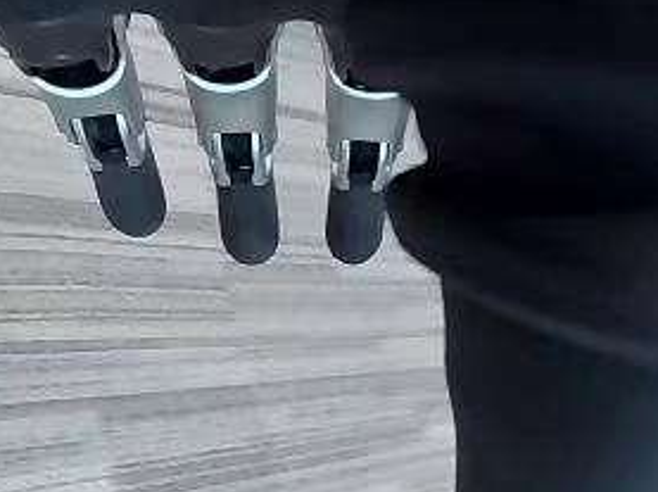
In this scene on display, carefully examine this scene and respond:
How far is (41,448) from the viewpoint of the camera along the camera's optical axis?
0.61 meters

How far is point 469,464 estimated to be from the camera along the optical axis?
0.08m

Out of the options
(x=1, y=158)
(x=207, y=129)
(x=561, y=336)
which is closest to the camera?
(x=561, y=336)

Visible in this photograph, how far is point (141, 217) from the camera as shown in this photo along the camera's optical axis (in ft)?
0.59

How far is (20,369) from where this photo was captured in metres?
0.62

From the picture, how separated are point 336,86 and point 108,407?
0.57 metres

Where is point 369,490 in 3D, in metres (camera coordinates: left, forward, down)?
(-0.045, 0.787, 0.278)

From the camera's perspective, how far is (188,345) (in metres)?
0.72

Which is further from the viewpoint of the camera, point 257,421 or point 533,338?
point 257,421

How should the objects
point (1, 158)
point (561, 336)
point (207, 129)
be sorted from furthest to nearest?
point (1, 158) > point (207, 129) > point (561, 336)

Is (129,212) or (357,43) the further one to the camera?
(129,212)

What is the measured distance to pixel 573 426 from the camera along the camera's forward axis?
0.06m

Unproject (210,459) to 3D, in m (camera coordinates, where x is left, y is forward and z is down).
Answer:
(0.117, 0.693, 0.210)

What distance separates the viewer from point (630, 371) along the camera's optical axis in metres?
0.06

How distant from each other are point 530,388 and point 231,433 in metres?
0.68

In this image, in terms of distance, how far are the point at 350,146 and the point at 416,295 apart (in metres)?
0.78

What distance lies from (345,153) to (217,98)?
1.14 inches

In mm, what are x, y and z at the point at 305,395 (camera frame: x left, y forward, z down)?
(27, 780, 165)

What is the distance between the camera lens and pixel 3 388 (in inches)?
24.09

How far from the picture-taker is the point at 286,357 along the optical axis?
78.2 cm

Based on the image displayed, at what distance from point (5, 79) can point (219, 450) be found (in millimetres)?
391

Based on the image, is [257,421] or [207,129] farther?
[257,421]

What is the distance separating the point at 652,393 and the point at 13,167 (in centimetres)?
69.6
